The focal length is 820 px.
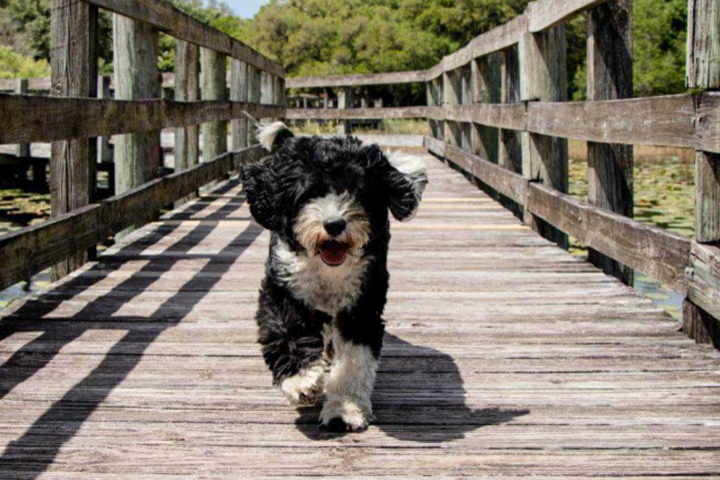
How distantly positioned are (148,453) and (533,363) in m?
1.69

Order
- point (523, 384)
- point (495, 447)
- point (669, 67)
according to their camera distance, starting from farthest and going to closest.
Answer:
point (669, 67) > point (523, 384) > point (495, 447)

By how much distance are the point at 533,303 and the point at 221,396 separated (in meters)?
2.08

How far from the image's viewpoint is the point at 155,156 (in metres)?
6.76

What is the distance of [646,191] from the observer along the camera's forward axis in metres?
13.6

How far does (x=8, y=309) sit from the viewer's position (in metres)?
4.09

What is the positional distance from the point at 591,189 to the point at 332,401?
3128 millimetres

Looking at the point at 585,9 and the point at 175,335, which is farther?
the point at 585,9

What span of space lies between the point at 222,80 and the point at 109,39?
43.8 m

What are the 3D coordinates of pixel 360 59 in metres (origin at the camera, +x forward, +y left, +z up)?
(41.03, -0.01, 9.04)

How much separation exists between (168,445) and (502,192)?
585cm

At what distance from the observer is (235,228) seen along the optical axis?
708cm

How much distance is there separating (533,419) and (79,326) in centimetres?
222

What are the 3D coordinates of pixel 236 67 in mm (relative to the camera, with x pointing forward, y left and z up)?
(10610, 1607, 2244)

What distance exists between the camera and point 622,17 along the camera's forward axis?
16.6 feet

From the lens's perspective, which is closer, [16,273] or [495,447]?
[495,447]

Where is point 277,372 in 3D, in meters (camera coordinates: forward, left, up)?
(2.89, 0.29, -0.46)

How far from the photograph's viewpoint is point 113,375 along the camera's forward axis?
3.25m

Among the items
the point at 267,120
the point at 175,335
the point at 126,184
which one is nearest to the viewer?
the point at 175,335

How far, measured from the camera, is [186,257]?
5788mm

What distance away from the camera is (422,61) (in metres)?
44.2

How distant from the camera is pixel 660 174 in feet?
55.7
